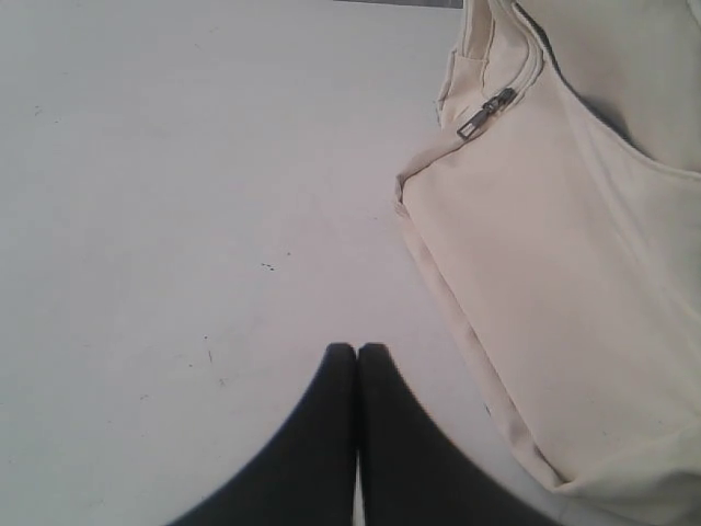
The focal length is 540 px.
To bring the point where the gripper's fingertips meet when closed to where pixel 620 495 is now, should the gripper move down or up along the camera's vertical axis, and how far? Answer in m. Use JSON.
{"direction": "down", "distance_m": 0.064}

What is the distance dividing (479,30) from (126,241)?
0.27 m

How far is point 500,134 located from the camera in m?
0.31

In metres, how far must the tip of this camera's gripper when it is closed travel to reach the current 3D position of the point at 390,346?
0.17

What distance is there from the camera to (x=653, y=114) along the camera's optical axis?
0.18m

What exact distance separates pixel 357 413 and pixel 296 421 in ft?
0.04

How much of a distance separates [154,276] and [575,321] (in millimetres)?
223

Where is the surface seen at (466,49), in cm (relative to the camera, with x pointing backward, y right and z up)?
(-38.2, 8.2, 13.3)

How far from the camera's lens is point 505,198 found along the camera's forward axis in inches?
11.46

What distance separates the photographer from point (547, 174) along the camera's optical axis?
0.896 feet

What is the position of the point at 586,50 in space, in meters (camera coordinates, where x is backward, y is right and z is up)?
(-0.205, 0.089, 0.071)

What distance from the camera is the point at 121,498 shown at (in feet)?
0.73

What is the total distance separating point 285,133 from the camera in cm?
43.2

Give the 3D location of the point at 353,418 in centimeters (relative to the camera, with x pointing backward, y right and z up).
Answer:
(-8.9, 0.1, -3.0)

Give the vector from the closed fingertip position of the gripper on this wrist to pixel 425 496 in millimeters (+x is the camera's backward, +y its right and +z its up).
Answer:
(55, 7, 1)

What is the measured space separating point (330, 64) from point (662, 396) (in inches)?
16.65

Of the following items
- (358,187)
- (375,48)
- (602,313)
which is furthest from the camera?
(375,48)

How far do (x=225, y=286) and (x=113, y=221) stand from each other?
94 millimetres

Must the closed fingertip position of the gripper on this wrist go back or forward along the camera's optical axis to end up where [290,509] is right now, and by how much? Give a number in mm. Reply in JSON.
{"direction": "back", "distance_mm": 58}

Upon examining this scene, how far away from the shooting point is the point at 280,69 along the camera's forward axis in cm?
51.5

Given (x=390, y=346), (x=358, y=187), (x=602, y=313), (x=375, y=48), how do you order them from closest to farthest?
1. (x=602, y=313)
2. (x=390, y=346)
3. (x=358, y=187)
4. (x=375, y=48)

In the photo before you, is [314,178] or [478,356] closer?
[478,356]

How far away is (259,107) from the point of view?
0.46m

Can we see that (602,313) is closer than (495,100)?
Yes

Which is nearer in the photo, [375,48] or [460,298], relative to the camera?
[460,298]

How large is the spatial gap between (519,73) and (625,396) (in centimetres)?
18.9

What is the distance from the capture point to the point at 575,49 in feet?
0.71
